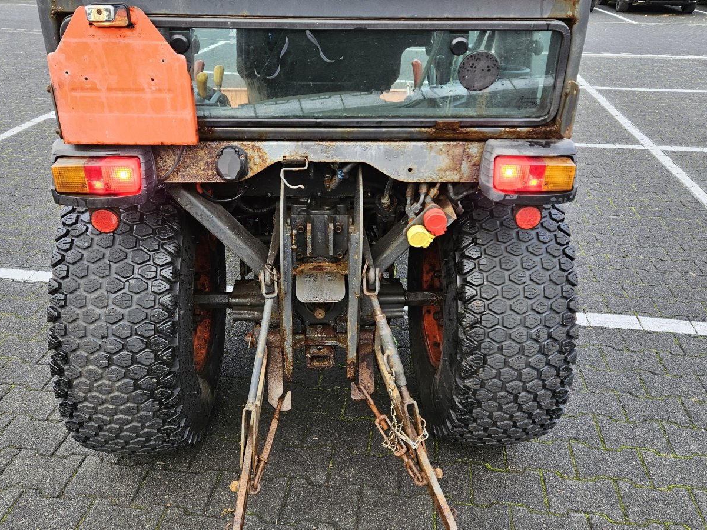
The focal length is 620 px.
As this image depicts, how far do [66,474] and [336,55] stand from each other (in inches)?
83.6

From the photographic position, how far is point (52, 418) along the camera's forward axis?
10.0ft

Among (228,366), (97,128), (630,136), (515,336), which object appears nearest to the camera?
(97,128)

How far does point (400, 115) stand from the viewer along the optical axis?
2.18 meters

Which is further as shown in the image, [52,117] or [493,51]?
[52,117]

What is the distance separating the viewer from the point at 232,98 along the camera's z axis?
2143mm

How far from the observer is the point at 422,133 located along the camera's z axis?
2183 mm

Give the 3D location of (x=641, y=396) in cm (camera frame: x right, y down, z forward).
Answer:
(153, 70, 334)

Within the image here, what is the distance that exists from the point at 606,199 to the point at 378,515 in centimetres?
441

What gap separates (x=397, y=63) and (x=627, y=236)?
378cm

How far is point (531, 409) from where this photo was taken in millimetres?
2538

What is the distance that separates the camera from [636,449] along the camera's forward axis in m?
2.98

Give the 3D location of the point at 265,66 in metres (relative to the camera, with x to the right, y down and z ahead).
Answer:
(-0.29, -0.67, 2.08)

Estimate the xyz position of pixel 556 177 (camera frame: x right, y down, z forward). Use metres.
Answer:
(0.70, -0.30, 2.16)

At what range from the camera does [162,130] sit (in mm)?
2018

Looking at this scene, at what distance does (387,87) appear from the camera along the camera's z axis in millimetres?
2136

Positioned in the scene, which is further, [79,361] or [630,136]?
[630,136]

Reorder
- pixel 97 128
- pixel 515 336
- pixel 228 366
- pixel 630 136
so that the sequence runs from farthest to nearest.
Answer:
pixel 630 136 → pixel 228 366 → pixel 515 336 → pixel 97 128

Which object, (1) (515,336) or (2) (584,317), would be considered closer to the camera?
(1) (515,336)

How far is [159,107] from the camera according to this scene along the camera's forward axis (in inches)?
78.0

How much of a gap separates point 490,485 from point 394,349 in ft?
3.00

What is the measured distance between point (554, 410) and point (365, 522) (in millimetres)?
899

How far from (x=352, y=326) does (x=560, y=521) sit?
119 cm
